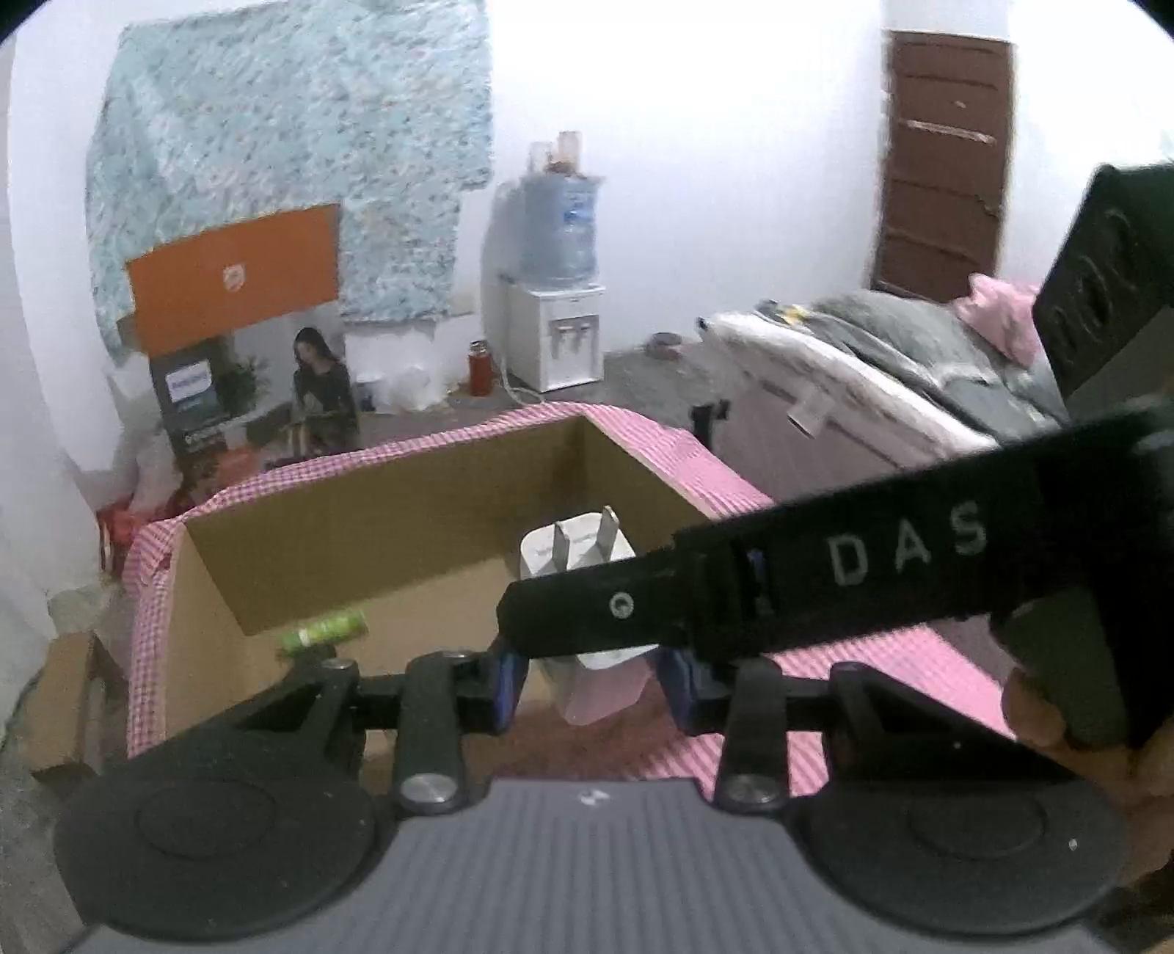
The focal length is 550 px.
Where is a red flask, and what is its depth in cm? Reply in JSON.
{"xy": [478, 368], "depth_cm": 176.8}
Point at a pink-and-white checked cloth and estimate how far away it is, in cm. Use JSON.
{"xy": [660, 441], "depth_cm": 59.0}
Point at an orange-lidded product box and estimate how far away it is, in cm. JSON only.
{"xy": [235, 279], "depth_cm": 83.2}
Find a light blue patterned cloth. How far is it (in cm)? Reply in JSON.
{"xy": [294, 147], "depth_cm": 121.2}
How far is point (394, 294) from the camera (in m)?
1.621
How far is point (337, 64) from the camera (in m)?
1.126
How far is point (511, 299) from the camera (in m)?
1.780
